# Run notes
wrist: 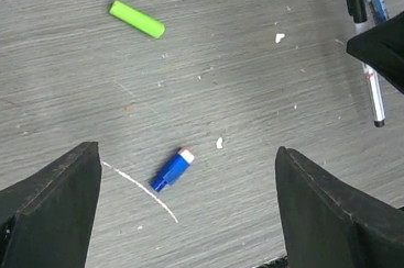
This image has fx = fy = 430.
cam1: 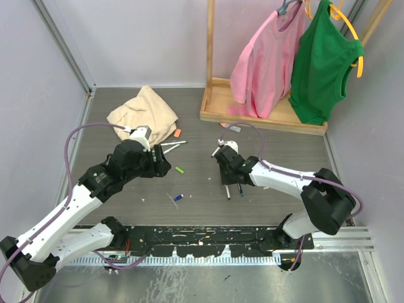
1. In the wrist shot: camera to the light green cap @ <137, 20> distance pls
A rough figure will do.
13 inches.
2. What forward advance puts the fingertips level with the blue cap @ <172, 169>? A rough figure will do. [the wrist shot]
4 inches.
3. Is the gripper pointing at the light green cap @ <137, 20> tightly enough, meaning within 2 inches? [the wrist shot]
No.
